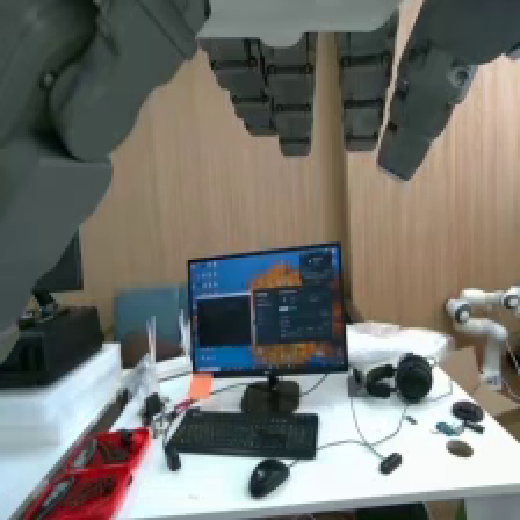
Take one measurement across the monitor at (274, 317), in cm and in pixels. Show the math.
Physical span ~ 53.7 cm
Opposite edges: (191, 323), (344, 313)
Span in the image = sqrt((344 - 191)**2 + (323 - 313)**2) = 153 px
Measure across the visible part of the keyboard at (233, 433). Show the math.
Physical span ~ 43.2 cm
Opposite edges: (178, 431), (317, 437)
Span in the image = sqrt((317 - 178)**2 + (437 - 431)**2) = 139 px
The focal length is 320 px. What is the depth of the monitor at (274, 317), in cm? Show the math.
Depth = focal length * physical span / span in the image = 320 * 53.7 / 153 = 112.3 cm
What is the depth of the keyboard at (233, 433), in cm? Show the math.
Depth = focal length * physical span / span in the image = 320 * 43.2 / 139 = 99.5 cm
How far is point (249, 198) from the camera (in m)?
2.770
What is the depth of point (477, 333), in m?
2.402
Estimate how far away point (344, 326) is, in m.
1.052
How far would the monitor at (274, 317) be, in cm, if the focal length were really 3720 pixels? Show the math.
Depth = focal length * physical span / span in the image = 3720 * 53.7 / 153 = 1305.6 cm
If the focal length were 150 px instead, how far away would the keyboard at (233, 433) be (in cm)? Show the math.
Depth = focal length * physical span / span in the image = 150 * 43.2 / 139 = 46.6 cm
